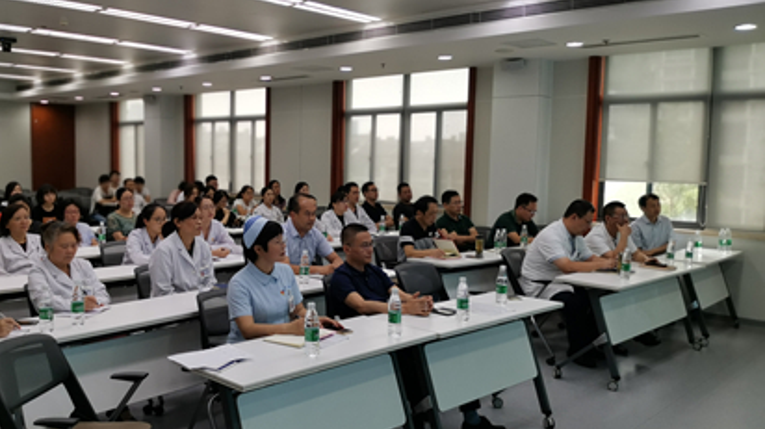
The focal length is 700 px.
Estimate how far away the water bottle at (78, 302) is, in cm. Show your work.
Edge pixels: (78, 284), (78, 324)
Actual span ~ 19.9 cm
Apparent span = 324 - 284 = 40 px
Depth = focal length * actual span / apparent span = 700 * 19.9 / 40 = 348.2 cm
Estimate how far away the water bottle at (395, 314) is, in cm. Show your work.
Edge pixels: (394, 286), (394, 336)
Actual span ~ 24.8 cm
Apparent span = 336 - 286 = 50 px
Depth = focal length * actual span / apparent span = 700 * 24.8 / 50 = 347.2 cm
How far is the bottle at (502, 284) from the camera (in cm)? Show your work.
Edge pixels: (503, 264), (501, 304)
Actual span ~ 23.7 cm
Apparent span = sqrt((503 - 501)**2 + (304 - 264)**2) = 40 px
Depth = focal length * actual span / apparent span = 700 * 23.7 / 40 = 414.8 cm
